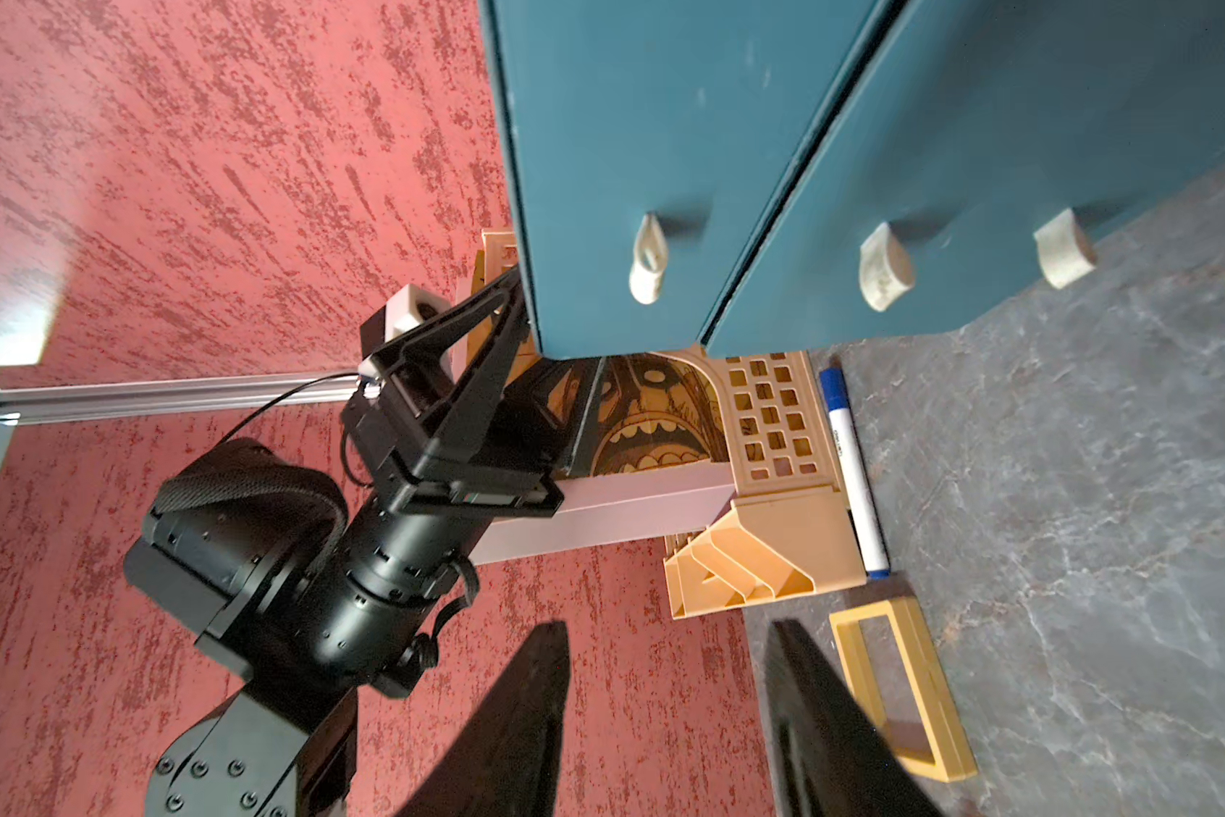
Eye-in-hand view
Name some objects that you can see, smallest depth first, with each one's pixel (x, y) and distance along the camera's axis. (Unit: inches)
- yellow rectangular frame: [951, 759], 10.9 in
- white blue marker: [875, 560], 13.4 in
- brown monster face picture: [655, 411], 16.1 in

